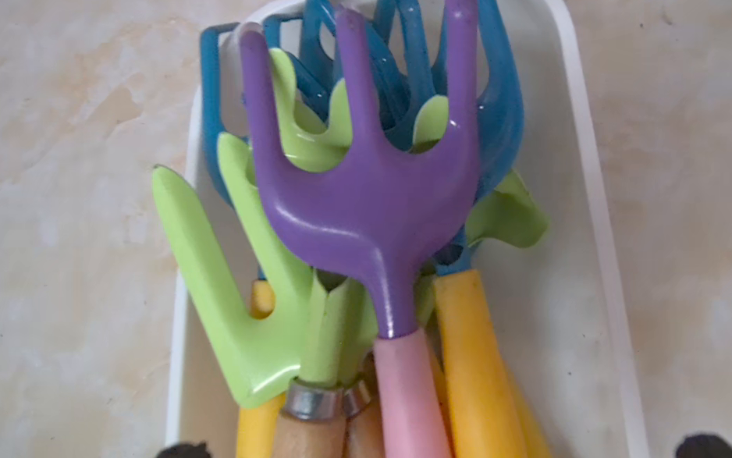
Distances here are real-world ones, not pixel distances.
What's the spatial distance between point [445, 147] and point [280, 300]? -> 8.2 cm
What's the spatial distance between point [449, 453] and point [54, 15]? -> 39.9 cm
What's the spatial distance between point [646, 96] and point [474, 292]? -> 13.0 cm
